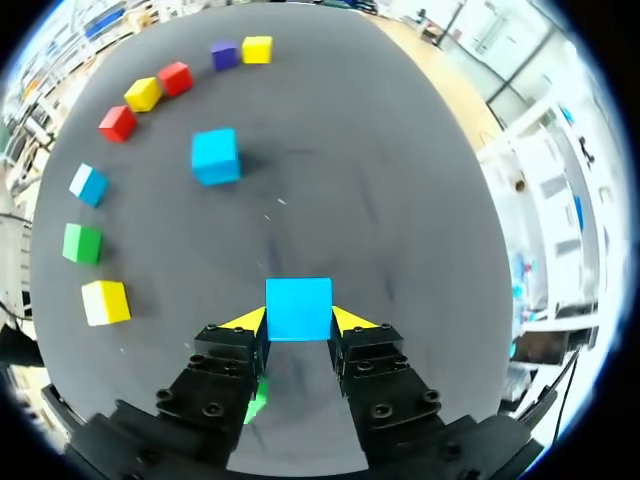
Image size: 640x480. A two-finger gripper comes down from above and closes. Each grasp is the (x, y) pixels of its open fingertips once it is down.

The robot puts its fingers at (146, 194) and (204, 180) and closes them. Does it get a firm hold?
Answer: No

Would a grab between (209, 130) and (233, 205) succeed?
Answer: Yes

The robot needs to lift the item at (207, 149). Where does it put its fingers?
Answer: [[188, 169], [253, 157]]

